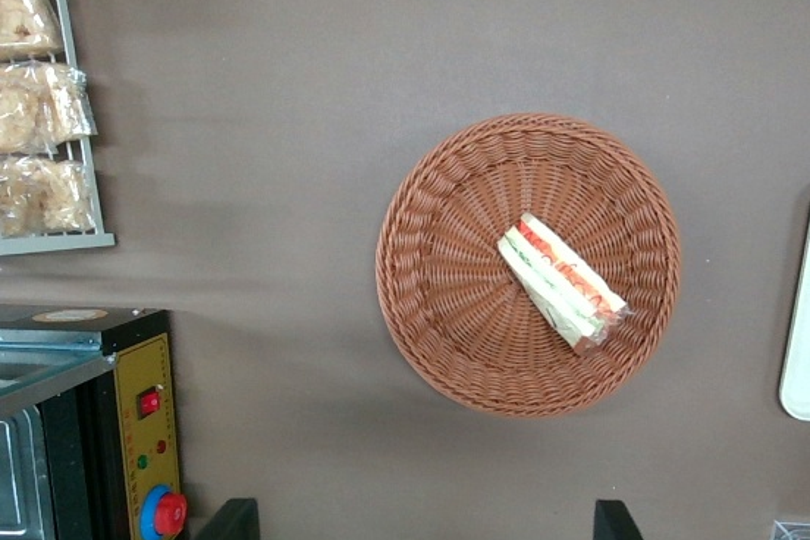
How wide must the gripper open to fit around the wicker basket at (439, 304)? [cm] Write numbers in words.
twenty-nine centimetres

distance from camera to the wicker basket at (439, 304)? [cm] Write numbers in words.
fifty-nine centimetres

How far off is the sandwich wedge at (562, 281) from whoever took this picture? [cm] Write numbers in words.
fifty-one centimetres

